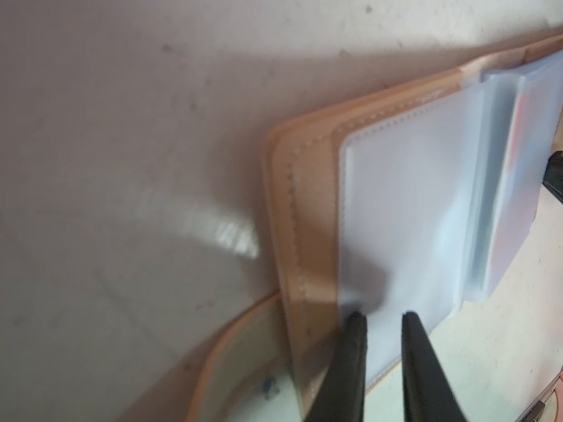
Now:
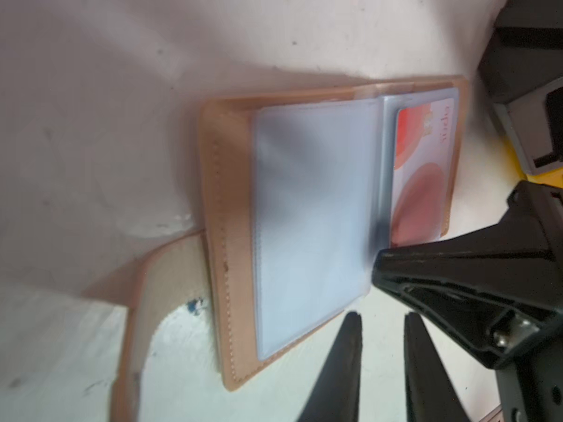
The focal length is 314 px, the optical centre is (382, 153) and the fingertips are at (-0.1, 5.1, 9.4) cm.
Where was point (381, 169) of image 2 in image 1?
[484, 167]
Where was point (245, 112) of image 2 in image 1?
[330, 137]
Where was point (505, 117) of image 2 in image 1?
out of view
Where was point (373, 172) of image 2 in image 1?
[478, 173]
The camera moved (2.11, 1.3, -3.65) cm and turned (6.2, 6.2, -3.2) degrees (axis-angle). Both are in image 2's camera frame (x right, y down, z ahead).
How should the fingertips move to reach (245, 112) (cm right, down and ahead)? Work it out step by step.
Same point in image 1: (330, 137)
Lens distortion: small
With the camera's turn undone = (330, 137) rotated by (-6.2, -6.2, 3.2) degrees = (294, 167)
Parallax in y = 167 - 112 = 55 px
Pixels from centre = 167 - 153 = 14 px
Depth = (focal length × move down - pixels from centre × move ahead) / parallax = (314 × 1.3 - 14 × (-3.65)) / 55 = (408.2 - (-51.1)) / 55 = 459.3 / 55 = 8.4 cm
Right of the camera = (x - centre x) × depth / focal length = (245 - 382) × 8.4 / 314 = -3.7 cm
Down from the camera = (y - centre y) × depth / focal length = (112 - 153) × 8.4 / 314 = -1.1 cm
Offset = (right, down, depth) - fingertips = (-3.7, -1.1, 8.4) - (-0.1, 5.1, 9.4) = (-3.6, -6.2, -1.0) cm
Is that point where the fingertips would close? no
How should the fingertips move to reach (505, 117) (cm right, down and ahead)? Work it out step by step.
Same point in image 1: out of view, so can't triangulate
Estimated depth ≈ 19.6 cm
Right of the camera = (x - centre x) × depth / focal length = (505 - 382) × 19.6 / 314 = 7.7 cm
Down from the camera = (y - centre y) × depth / focal length = (117 - 153) × 19.6 / 314 = -2.2 cm
Offset = (right, down, depth) - fingertips = (7.7, -2.2, 19.6) - (-0.1, 5.1, 9.4) = (7.8, -7.3, 10.2) cm
Is that point where the fingertips would close? no
